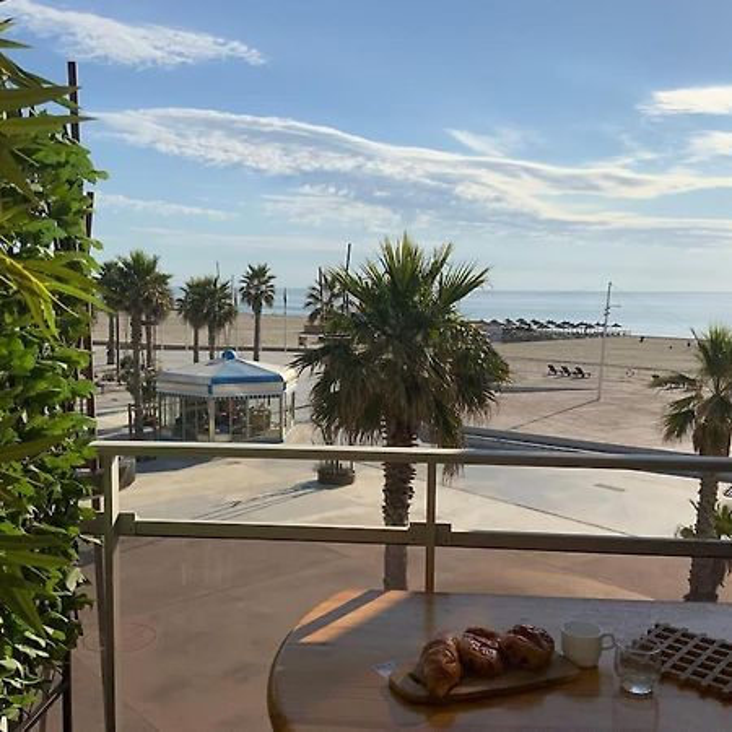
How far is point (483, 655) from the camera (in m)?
1.27
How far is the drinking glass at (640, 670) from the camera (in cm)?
127.1
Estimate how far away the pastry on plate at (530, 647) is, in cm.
128.9
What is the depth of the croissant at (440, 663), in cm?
121.9
